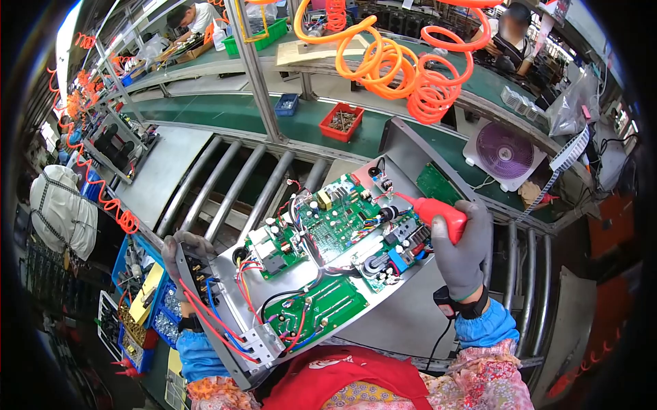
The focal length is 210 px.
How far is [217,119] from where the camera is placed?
3.377 feet

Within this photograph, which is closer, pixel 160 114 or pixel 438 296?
pixel 438 296

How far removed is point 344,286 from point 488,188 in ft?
2.605

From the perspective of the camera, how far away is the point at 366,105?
0.964 meters

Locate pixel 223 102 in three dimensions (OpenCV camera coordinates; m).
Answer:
(-0.689, -0.632, 1.116)

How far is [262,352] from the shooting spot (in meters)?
0.217

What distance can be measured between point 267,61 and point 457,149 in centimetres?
86.3

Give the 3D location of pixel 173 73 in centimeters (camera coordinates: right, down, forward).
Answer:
(-76.0, -61.7, 66.0)

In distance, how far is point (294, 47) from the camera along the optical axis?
551mm

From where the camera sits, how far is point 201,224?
3.366 feet

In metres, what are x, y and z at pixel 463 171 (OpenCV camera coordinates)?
(0.593, -0.130, 0.797)

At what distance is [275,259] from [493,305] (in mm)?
396

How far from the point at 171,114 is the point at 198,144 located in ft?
2.102

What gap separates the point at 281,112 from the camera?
0.948 m

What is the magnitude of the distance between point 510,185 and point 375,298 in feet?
2.852

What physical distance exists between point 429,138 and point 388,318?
0.789 m

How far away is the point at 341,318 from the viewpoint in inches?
13.03

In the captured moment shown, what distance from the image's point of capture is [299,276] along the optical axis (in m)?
0.376

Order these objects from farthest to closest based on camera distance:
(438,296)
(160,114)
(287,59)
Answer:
(160,114) > (287,59) > (438,296)

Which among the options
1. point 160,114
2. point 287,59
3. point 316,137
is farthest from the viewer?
point 160,114

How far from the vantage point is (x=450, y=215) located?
0.259m

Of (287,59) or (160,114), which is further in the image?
(160,114)
